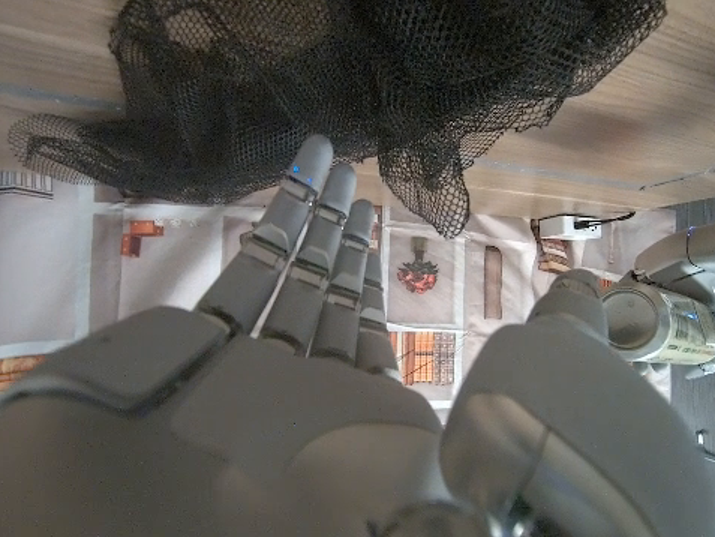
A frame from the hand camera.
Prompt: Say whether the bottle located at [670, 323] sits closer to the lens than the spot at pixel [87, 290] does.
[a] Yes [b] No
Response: [a]

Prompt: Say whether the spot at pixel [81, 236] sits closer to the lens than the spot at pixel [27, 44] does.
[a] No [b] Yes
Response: [a]

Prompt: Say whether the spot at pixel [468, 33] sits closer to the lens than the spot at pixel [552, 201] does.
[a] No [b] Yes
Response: [b]

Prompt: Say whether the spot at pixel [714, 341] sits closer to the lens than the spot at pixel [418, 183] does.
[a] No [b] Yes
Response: [a]

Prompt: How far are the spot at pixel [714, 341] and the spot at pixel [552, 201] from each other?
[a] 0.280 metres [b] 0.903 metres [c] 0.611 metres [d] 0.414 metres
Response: [d]

